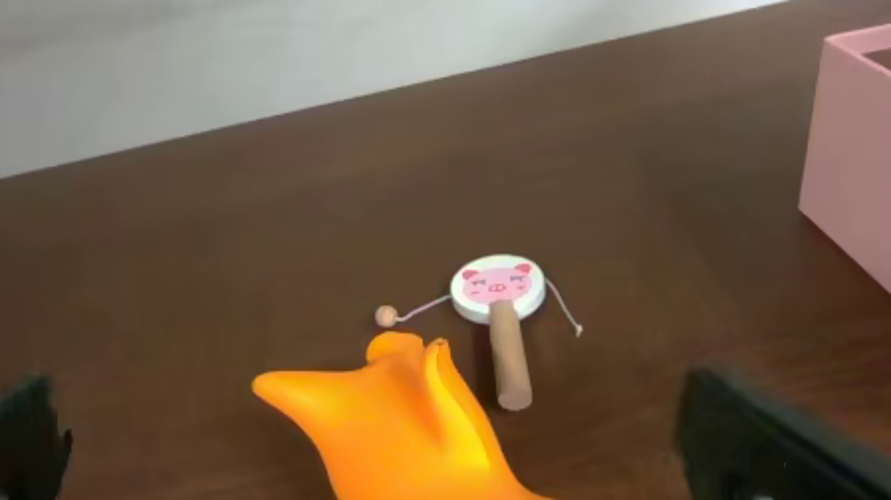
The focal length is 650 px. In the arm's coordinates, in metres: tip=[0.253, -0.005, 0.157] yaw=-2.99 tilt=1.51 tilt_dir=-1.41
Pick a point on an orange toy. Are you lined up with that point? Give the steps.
Orange toy: pixel (389, 415)
Where the gripper would land if it went straight down: below the image
Gap right in the image: about -0.018 m
Gap up in the image: about 0.089 m
Image right, in the arm's axes = (cos(yaw), sin(yaw)) = (cos(-2.99), sin(-2.99)) = (-0.989, -0.151)
Image up, in the arm's axes = (-sin(yaw), cos(yaw)) = (0.151, -0.989)
Move = gap right * image right + gap up * image up = -0.018 * (-0.989, -0.151) + 0.089 * (0.151, -0.989) = (0.031, -0.085) m
Goal = tip + move = (0.253, -0.005) + (0.031, -0.085) = (0.284, -0.090) m
Distance to move = sqrt(0.031^2 + (-0.085)^2) = 0.090 m
Lined up (within 0.02 m)? 0.090 >= 0.02, so no
